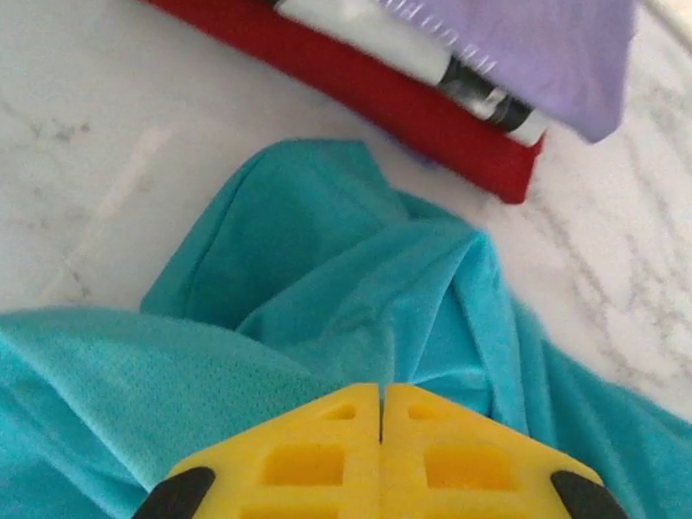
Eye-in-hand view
Estimate how far the bunched teal cloth seen at column 352, row 280 lies from pixel column 59, row 448 in the physical scene.
1. 53.3cm
2. 116.4cm
3. 11.2cm
4. 24.4cm
Answer:
3
Tell me how far into the scene the bunched teal cloth seen at column 352, row 280 sits, measured from the camera.
1. 39.8cm
2. 20.6cm
Answer:
2
Of pixel column 580, row 179 and pixel column 535, row 102, which lies nearer to the camera?
1. pixel column 580, row 179
2. pixel column 535, row 102
Answer:
2
Give the depth of pixel column 59, row 448 relative to the camera.
1. 17.2cm
2. 11.3cm
Answer:
1
